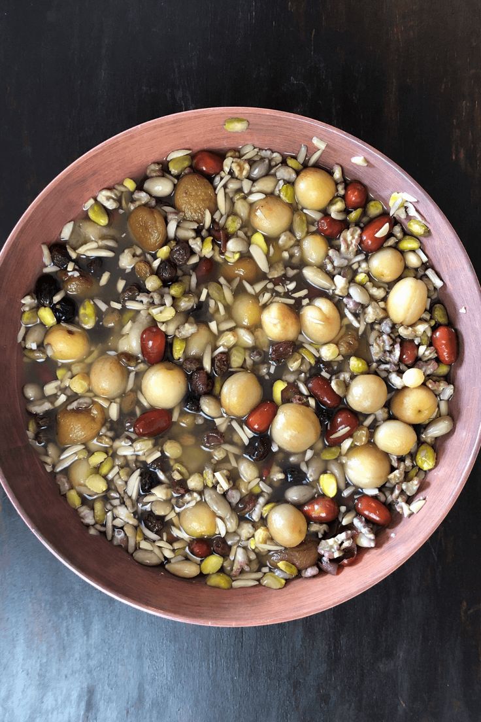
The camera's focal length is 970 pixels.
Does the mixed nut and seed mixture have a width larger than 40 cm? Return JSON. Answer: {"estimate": false}
